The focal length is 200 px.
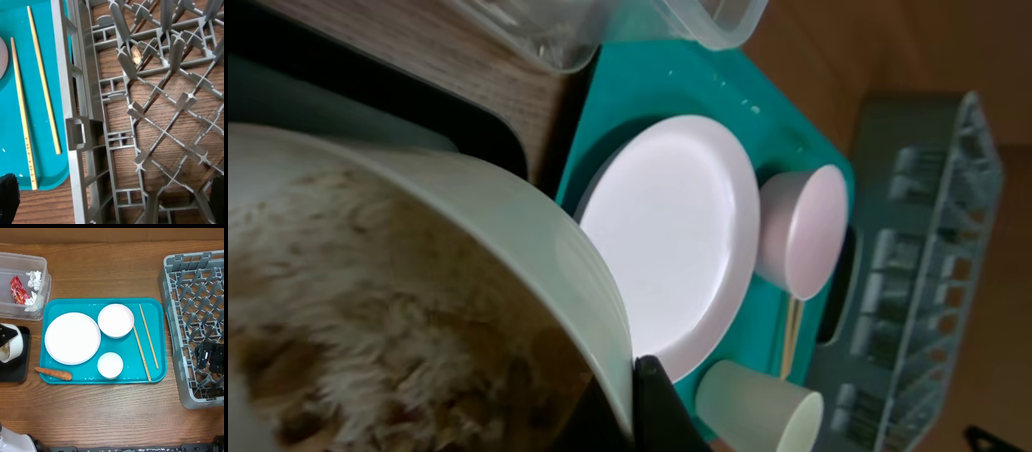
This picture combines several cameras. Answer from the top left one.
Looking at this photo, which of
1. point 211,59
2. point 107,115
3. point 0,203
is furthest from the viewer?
point 107,115

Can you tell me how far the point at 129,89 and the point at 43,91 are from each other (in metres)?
0.127

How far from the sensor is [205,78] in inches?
9.36

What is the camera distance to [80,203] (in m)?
0.176

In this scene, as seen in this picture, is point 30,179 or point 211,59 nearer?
point 211,59

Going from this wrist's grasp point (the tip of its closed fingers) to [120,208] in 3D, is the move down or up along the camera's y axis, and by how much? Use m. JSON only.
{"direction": "down", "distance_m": 0.091}

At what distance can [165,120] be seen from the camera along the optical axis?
262 millimetres

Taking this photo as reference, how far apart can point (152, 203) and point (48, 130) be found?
0.176 m

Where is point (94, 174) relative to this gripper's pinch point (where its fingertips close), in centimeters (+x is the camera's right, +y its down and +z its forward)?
(-2.0, 3.5, 13.0)

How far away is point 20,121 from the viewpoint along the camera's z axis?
31.4 cm

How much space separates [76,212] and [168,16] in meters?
0.224

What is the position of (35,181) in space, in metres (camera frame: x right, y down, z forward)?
(-0.105, 0.095, 0.277)

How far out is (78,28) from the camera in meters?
0.239

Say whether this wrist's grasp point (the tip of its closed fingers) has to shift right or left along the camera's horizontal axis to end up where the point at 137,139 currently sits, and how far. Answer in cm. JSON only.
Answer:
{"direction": "right", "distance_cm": 3.3}

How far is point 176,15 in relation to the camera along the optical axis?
0.861ft

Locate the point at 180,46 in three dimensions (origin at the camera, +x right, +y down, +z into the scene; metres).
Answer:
(0.062, -0.060, 0.183)

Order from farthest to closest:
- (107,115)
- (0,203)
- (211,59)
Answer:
1. (107,115)
2. (211,59)
3. (0,203)

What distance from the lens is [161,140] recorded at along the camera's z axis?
0.859 ft

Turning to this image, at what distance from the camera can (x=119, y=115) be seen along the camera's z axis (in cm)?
27.6

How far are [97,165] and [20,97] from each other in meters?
0.161

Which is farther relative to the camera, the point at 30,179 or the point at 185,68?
the point at 30,179

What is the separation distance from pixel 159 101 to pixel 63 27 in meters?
0.147

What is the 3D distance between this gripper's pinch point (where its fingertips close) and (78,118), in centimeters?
10.6

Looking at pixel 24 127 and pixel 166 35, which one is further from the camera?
pixel 24 127

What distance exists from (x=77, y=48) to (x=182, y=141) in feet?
0.562

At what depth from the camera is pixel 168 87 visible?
26.5 centimetres

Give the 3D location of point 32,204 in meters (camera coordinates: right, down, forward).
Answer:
(-0.118, 0.137, 0.299)
